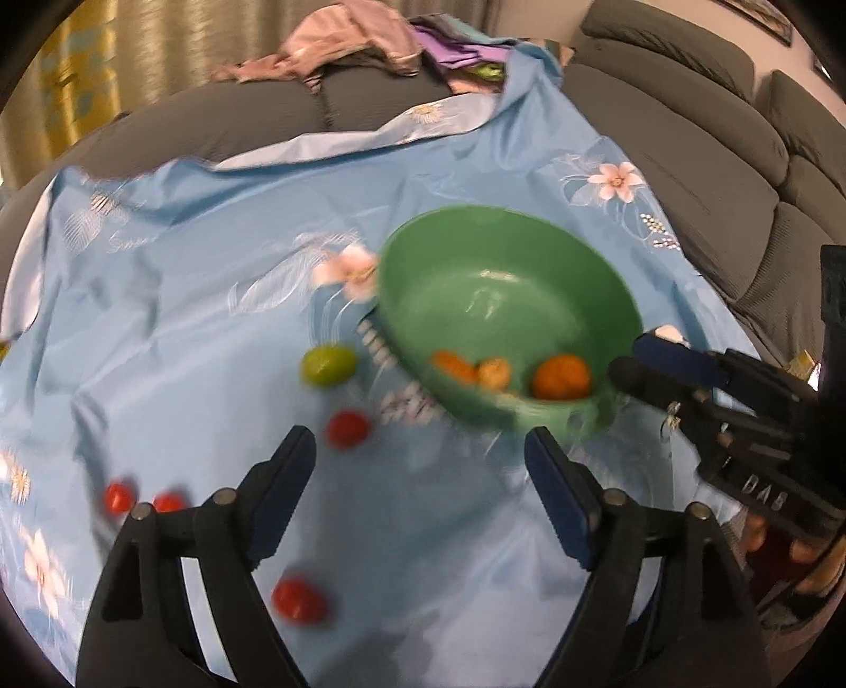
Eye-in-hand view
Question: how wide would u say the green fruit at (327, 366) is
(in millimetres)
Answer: Somewhere near 41 millimetres.

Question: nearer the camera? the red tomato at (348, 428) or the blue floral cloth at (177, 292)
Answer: It looks like the red tomato is nearer.

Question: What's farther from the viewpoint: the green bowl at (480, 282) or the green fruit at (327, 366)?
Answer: That would be the green bowl.

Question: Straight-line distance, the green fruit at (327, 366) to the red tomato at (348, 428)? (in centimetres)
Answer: Around 4.8 centimetres.

